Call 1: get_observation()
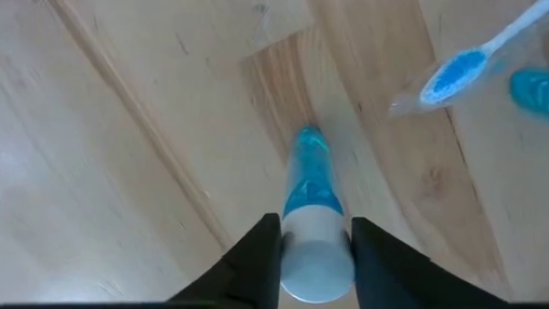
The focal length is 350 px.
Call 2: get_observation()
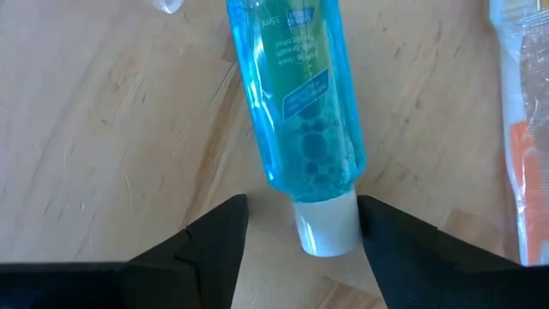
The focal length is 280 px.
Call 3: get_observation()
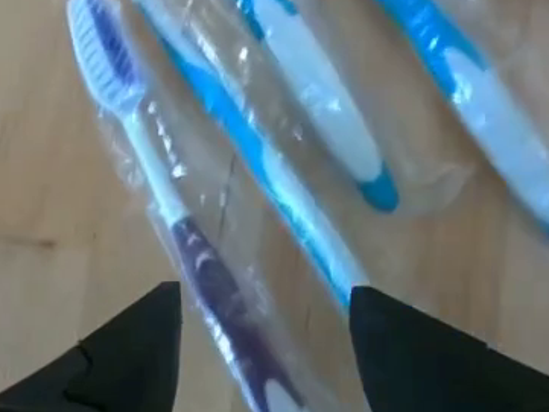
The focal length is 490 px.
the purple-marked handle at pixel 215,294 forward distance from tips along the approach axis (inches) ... 0.8
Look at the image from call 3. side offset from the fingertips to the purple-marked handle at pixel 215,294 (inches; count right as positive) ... -0.5
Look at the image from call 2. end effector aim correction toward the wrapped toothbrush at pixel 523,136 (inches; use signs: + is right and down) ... [3.9, -0.9]
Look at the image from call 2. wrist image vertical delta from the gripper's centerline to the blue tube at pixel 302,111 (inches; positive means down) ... -1.5
